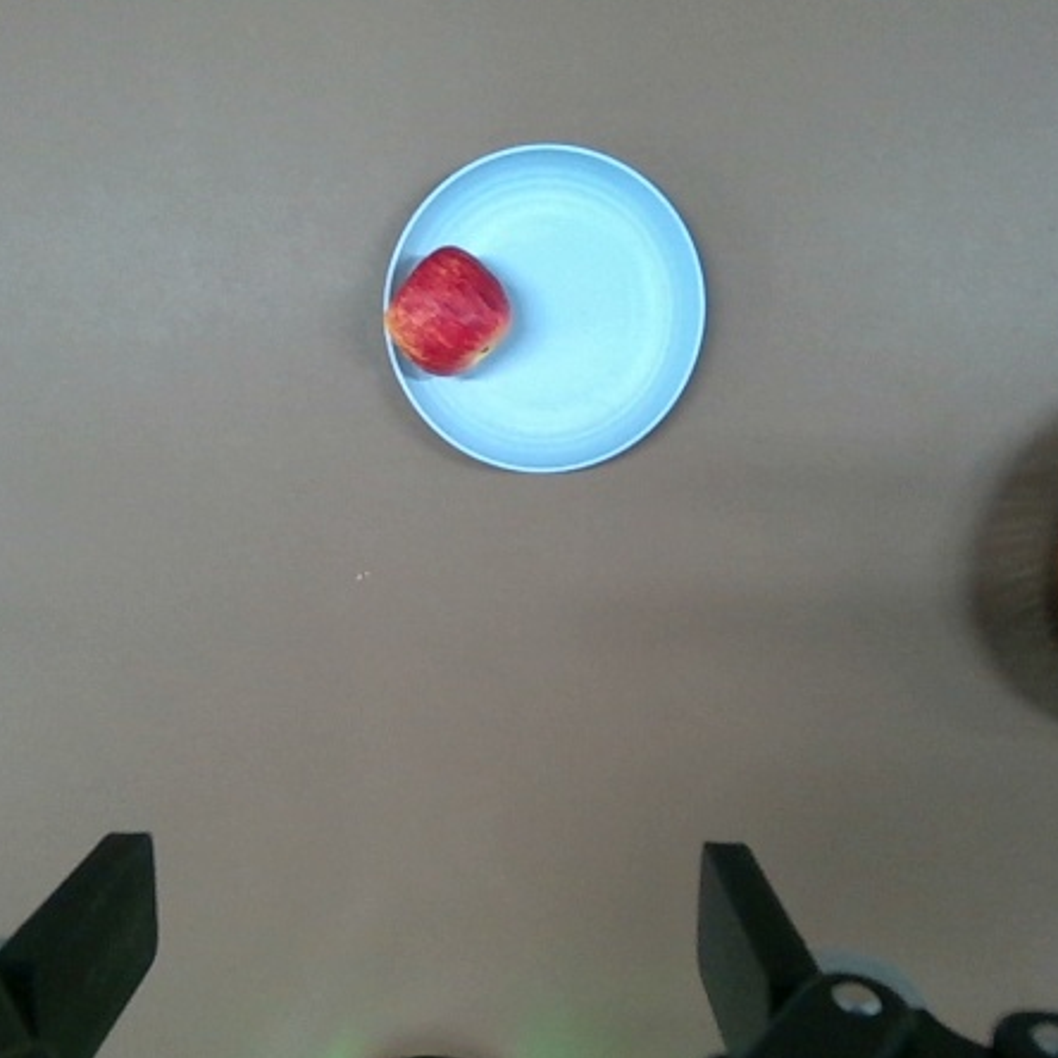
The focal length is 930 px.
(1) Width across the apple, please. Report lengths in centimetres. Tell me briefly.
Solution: From the image, the width of the apple is estimated at 7.0 cm.
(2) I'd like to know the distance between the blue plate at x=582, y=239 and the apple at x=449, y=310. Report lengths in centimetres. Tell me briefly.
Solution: The blue plate at x=582, y=239 and the apple at x=449, y=310 sit about 11.2 cm from each other.
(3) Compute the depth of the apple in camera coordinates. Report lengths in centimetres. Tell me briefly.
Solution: The apple appears at a camera distance of 53.2 cm.
